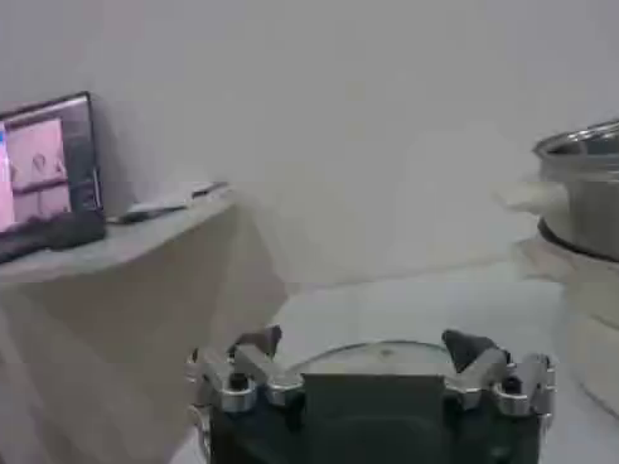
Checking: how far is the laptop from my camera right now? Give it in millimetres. 859 mm
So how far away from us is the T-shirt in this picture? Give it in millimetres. not visible
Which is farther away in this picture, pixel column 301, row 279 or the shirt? not in the image
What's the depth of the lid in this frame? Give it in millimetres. 527 mm
